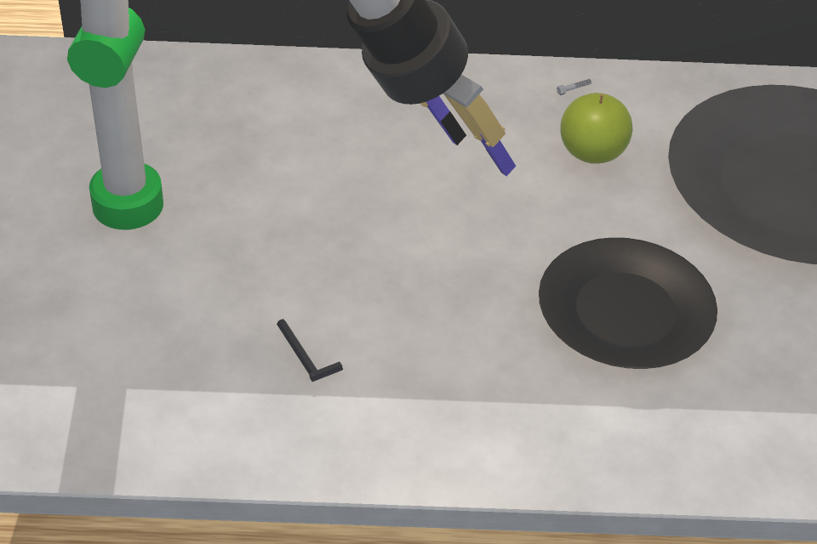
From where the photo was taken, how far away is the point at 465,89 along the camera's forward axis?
1.210 metres

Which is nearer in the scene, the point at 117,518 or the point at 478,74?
the point at 478,74

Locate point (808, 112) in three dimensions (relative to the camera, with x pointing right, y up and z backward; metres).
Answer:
(0.418, 0.167, -1.594)

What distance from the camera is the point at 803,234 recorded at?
4.854 ft

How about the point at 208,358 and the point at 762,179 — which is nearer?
the point at 208,358

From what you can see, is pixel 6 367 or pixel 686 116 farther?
pixel 686 116

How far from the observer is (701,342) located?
1.362m

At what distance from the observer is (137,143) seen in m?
1.405

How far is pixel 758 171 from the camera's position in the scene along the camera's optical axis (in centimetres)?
154.0

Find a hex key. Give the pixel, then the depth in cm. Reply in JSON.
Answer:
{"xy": [305, 357], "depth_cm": 134.3}

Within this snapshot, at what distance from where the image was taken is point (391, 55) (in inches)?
46.74

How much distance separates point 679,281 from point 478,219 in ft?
0.668

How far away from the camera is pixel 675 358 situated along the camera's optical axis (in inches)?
53.12

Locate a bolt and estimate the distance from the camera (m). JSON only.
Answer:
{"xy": [574, 86], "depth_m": 1.619}

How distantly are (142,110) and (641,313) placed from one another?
0.559 m

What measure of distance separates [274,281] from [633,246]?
0.341 m

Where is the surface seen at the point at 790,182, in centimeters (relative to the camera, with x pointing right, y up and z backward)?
(38.3, 9.0, -153.0)

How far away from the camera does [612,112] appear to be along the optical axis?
150.2 cm

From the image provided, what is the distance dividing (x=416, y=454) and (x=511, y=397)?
0.105 metres
